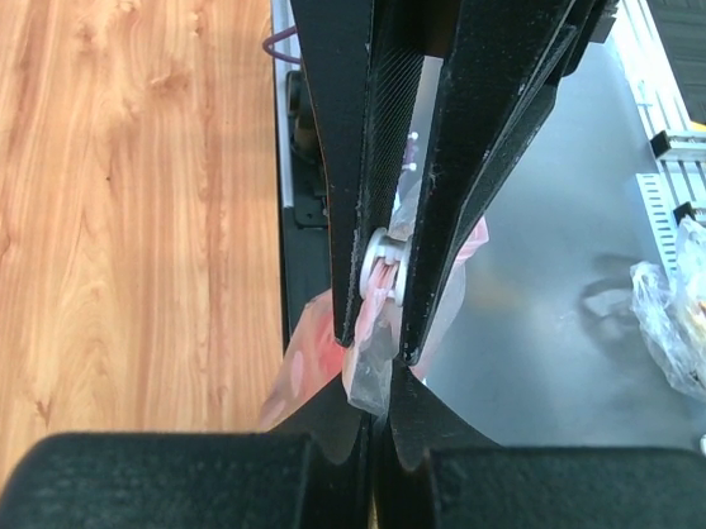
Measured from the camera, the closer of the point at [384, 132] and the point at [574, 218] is the point at [384, 132].
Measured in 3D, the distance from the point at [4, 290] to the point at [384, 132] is 0.488 m.
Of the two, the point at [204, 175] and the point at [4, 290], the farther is the point at [204, 175].
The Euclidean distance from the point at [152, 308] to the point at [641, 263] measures 0.524 m.
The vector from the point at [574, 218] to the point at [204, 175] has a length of 0.439 m.
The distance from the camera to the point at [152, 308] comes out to 0.475 m.
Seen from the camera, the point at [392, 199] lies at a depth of 0.107 m.
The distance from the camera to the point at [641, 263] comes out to 0.543 m.
